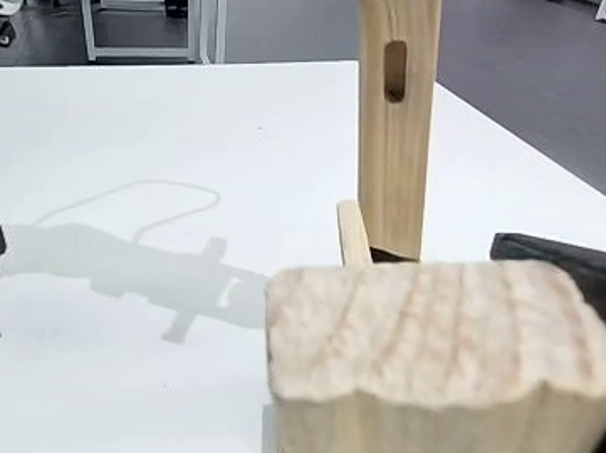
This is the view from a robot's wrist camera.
Please compare point column 73, row 334 and point column 173, row 202 and say which is nearer to the camera. Reply in plain English.
Pretty sure it's point column 73, row 334.
Point column 579, row 304 or point column 361, row 4: which one is farther away from the camera? Reply in plain English.
Farther: point column 361, row 4
Point column 118, row 208 is how far from point column 356, row 286? Reply in plain English.
approx 42.2 cm
Quick one: depth of point column 14, row 400? Reply in plain English.
Its depth is about 28.4 cm.
Report the depth value at point column 356, row 286. Reply in plain English.
It's about 7.0 cm away.
Taking depth into account, what's the distance between point column 579, row 304 and point column 14, row 400? Reply in plain English.
approx 30.8 cm
